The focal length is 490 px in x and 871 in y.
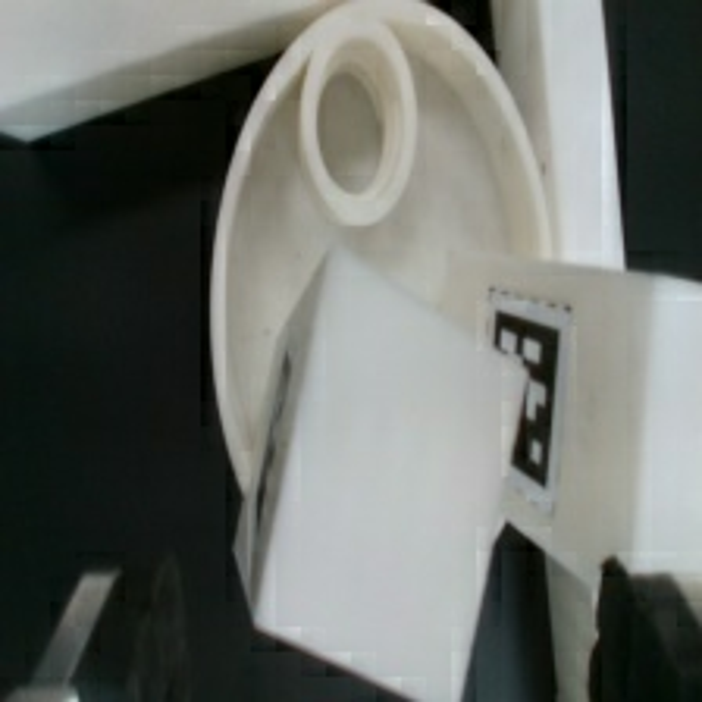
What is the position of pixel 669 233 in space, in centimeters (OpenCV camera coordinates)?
(11.8, -2.4, 18.7)

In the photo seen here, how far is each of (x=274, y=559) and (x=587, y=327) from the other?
0.215 ft

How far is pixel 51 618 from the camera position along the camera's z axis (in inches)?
6.25

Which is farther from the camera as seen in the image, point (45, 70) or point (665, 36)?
point (665, 36)

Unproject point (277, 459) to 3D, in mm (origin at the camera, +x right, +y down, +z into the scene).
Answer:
(-14, 11, 86)

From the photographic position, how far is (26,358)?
15.3 cm

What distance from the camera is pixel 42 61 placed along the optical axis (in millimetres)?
121

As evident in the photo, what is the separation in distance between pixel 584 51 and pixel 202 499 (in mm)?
142

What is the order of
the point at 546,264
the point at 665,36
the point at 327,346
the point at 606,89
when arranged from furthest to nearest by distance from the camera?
1. the point at 665,36
2. the point at 606,89
3. the point at 546,264
4. the point at 327,346

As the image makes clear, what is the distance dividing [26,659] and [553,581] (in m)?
0.178

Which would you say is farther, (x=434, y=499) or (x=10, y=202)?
(x=10, y=202)

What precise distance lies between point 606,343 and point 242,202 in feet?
0.308

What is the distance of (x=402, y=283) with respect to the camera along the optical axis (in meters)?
0.163

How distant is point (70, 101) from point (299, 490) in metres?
0.102

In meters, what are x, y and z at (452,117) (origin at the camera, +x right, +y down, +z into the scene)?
(0.031, -0.041, 0.160)

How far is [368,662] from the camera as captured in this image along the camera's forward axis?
78 mm

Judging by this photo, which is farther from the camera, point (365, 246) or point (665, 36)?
point (665, 36)

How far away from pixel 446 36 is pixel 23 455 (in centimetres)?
14.6

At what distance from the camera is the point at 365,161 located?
16.2cm

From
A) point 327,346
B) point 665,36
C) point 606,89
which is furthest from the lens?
point 665,36

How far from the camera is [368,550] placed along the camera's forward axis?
0.252 feet

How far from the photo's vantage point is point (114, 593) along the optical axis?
0.075m

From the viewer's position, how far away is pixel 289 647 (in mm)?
173
